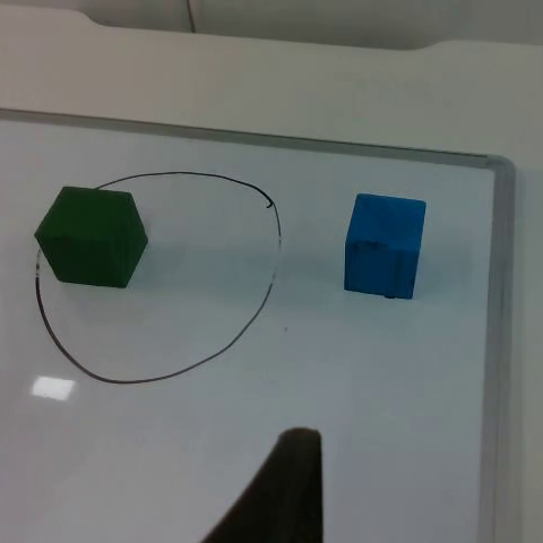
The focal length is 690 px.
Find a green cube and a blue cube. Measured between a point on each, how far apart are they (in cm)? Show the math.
Green cube: pixel (92, 238), depth ≈ 45.9 cm
Blue cube: pixel (386, 225), depth ≈ 46.6 cm
Difference across the image ≈ 19.5 cm
Depth difference = 46.6 − 45.9 = 0.7 cm
Distance = √(difference across the image² + depth difference²) = √(19.5² + 0.7²) = 19.5 cm
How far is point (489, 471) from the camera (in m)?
0.405
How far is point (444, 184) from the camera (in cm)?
57.4
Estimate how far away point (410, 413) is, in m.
0.431
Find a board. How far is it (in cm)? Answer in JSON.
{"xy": [398, 379], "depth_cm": 44.7}
